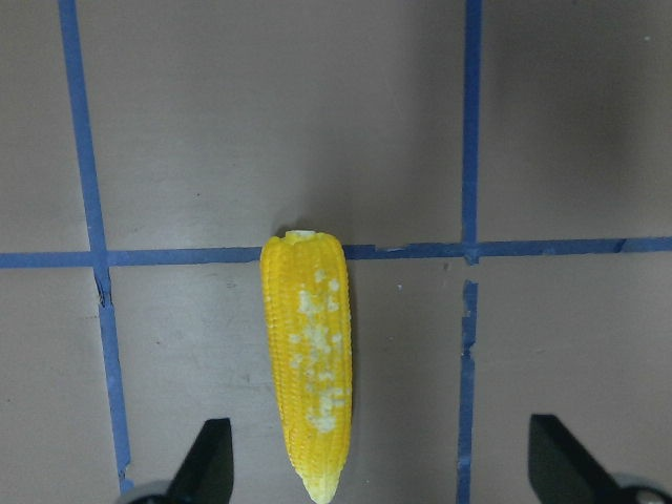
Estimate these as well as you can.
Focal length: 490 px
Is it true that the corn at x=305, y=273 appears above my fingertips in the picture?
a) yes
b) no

a)

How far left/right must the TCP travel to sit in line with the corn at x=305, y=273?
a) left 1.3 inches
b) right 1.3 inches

a)

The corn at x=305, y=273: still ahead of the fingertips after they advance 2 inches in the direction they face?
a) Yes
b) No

a)

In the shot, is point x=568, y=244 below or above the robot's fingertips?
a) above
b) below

a)

